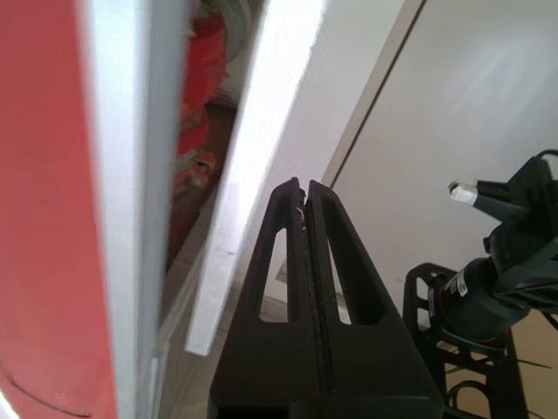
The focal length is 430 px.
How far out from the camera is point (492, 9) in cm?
64.7

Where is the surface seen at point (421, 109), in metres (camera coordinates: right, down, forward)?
(0.260, -0.182, 0.789)

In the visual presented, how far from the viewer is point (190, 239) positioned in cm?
47.4

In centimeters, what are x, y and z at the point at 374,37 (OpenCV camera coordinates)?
(15.9, -28.7, 72.0)

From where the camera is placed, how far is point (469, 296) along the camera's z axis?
1.651ft

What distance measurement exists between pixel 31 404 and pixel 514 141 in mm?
859

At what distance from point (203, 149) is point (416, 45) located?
1.369 feet

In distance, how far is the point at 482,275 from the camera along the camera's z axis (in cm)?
49.1

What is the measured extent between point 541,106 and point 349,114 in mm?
319

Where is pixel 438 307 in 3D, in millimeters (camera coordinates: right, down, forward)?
(201, 124, 544)

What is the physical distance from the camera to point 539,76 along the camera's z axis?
0.70 m

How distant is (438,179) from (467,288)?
434mm

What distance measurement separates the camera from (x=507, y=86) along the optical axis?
717mm

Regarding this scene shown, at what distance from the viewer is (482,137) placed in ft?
2.59

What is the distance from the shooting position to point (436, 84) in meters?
0.75

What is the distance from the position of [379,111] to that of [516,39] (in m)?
0.24

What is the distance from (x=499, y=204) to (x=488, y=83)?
416mm

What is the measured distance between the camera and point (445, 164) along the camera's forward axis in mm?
859
